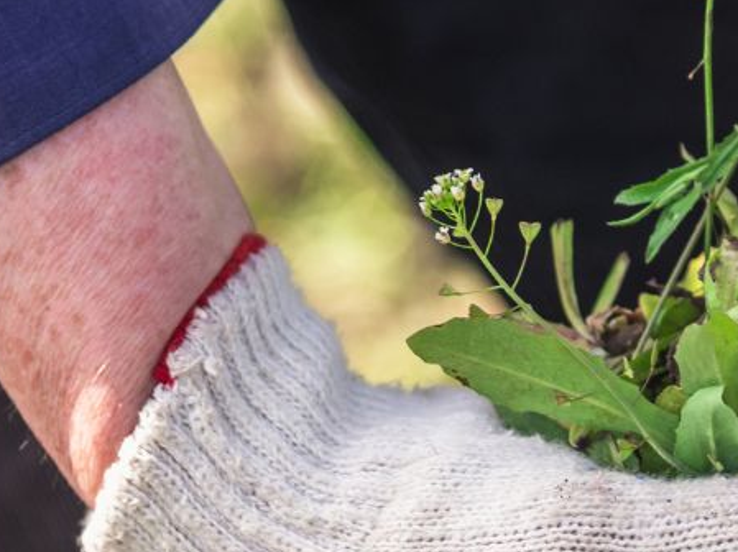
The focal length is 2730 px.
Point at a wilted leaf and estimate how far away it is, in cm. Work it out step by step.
Pixel: (541, 377)
Opposite edges: (423, 329), (674, 432)
Size in pixels = √((674 − 423)² + (432 − 329)²) = 271 px
Physical size ≈ 6.1 cm
Depth = focal length × physical size / size in pixels = 2730 × 6.1 / 271 = 61.5 cm
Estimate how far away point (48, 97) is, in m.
0.620
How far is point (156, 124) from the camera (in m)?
0.641
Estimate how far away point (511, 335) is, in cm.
61.1
